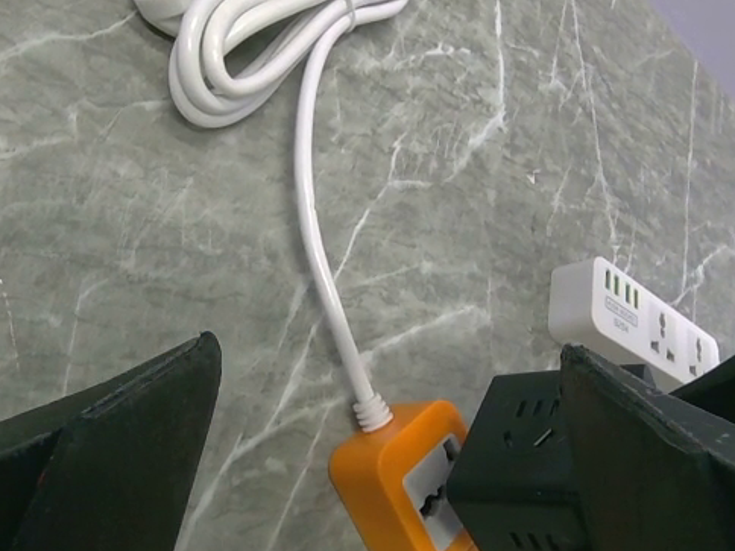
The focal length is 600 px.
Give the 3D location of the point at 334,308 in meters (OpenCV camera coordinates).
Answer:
(-0.013, 0.014, 0.249)

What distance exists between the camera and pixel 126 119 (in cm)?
22.2

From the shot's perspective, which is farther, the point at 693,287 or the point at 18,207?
the point at 693,287

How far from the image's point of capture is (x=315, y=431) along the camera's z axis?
237 millimetres

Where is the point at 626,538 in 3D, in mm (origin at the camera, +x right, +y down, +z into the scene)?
(45, 46, 100)

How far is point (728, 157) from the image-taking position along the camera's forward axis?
0.61m

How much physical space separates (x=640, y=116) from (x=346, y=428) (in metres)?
0.40

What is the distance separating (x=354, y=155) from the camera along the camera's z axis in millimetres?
286

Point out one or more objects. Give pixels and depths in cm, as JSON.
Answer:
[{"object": "orange power strip", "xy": [410, 480], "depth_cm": 22.1}]

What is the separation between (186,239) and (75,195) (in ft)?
0.13

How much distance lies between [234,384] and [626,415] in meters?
0.15

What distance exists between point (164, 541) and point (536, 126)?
1.133 ft

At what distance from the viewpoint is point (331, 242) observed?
0.869ft

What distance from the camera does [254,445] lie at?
220 millimetres

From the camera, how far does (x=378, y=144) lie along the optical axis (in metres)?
0.30

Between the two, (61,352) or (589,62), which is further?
(589,62)

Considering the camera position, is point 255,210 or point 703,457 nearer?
point 703,457

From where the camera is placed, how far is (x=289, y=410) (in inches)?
9.14
